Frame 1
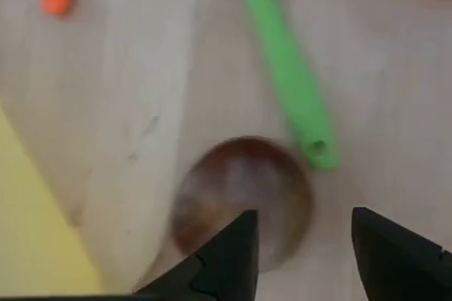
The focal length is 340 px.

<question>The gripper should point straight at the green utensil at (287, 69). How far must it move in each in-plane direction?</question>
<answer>3 mm to the left, then 42 mm up</answer>
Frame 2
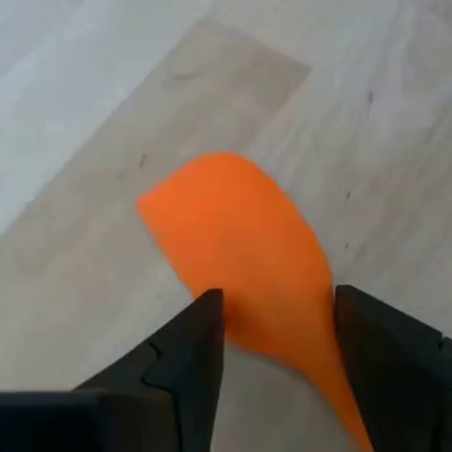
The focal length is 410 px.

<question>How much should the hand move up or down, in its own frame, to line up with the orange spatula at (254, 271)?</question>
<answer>8 mm up</answer>
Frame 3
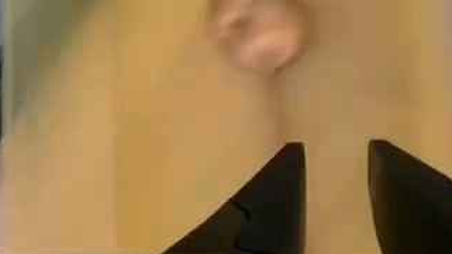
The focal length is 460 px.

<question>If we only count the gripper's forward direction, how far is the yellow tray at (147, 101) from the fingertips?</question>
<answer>140 mm</answer>
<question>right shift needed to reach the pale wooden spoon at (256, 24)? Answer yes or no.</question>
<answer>No</answer>
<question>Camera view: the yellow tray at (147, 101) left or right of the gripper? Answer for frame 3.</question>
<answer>Left</answer>
